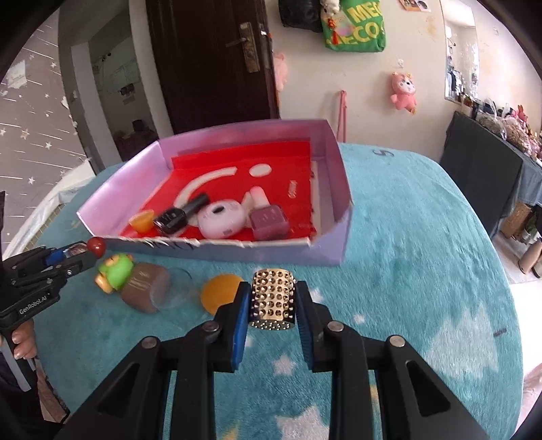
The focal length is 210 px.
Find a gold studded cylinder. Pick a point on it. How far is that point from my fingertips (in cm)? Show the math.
Where the fingertips would meet: at (273, 292), depth ≈ 12.9 cm
Gold studded cylinder: at (273, 286), depth ≈ 10.6 cm
Ahead = object depth − fingertip depth = 10.6 − 12.9 = -2.3 cm
Right of the fingertips ≈ 0.0 cm
Down from the fingertips ≈ -1.0 cm
Distance = √(ahead² + right² + down²) = √((-2.3)² + 0.0² + (-1.0)²) = 2.5 cm
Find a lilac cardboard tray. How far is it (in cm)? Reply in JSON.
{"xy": [106, 213], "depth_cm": 22.8}
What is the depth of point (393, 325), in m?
0.12
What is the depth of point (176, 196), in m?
0.29
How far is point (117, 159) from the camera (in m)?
1.75
